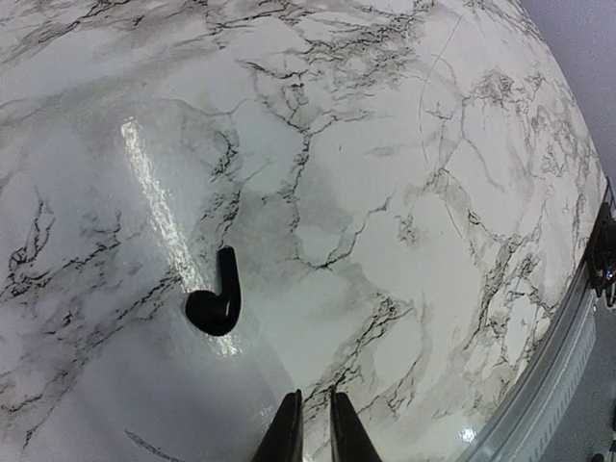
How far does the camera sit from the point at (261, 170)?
13.0 cm
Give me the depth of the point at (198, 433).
10.2 cm
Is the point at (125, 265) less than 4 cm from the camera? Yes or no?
No
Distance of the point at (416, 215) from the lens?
16.5 cm
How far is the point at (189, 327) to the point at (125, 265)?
3.2 cm
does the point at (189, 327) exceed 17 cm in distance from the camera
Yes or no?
No
